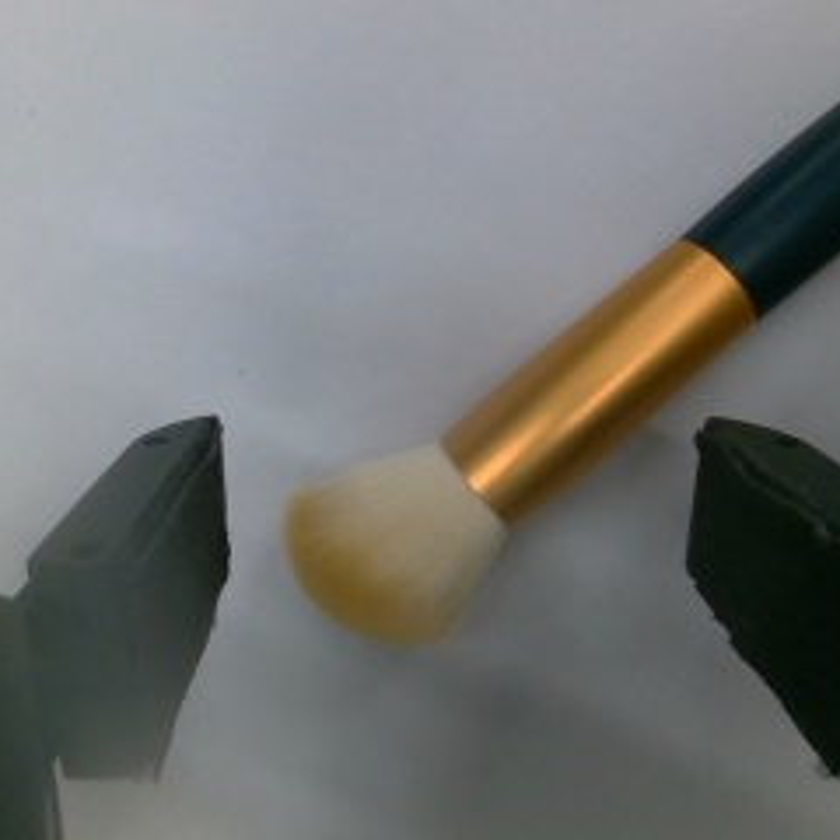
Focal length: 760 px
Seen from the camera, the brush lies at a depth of 10.3 centimeters.
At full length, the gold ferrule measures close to 4.6 centimeters.
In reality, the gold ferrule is 1.7 centimeters wide.
